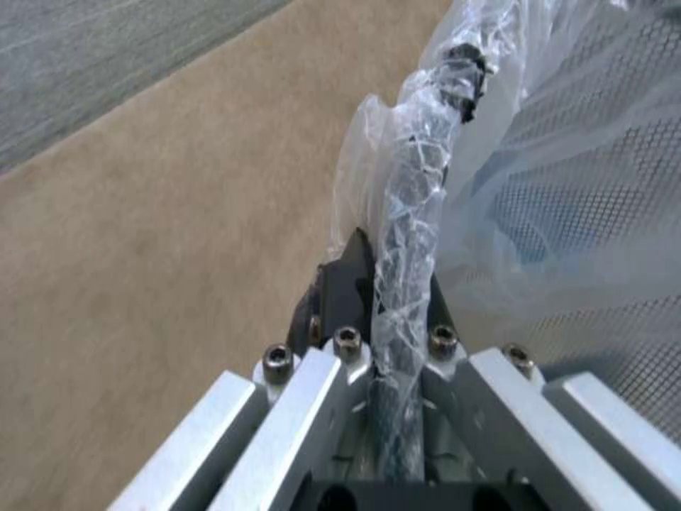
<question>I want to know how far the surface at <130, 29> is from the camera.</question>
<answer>The estimated depth of the surface at <130, 29> from the camera is 24.9 inches.</answer>
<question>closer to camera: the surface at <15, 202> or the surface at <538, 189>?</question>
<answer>The nearer to the camera, of the surface at <15, 202> and the surface at <538, 189>, is the surface at <538, 189>.</answer>
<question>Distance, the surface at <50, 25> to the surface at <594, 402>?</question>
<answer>A string stretched from the surface at <50, 25> to the surface at <594, 402> would measure 31.5 inches.</answer>
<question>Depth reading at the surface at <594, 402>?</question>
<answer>Along the camera's viewing axis, the surface at <594, 402> is 3.0 inches out.</answer>
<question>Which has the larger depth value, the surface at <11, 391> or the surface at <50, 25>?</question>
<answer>From the camera's viewpoint, the farther of the surface at <11, 391> and the surface at <50, 25> is the surface at <50, 25>.</answer>
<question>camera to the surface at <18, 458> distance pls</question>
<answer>The surface at <18, 458> lies at roughly 14.2 inches from the camera.</answer>
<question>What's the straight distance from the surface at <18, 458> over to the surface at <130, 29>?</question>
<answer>The 3D distance between the surface at <18, 458> and the surface at <130, 29> comes to 21.7 inches.</answer>
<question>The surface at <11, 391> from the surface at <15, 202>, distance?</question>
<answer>The vector from the surface at <11, 391> to the surface at <15, 202> has a length of 7.5 inches.</answer>
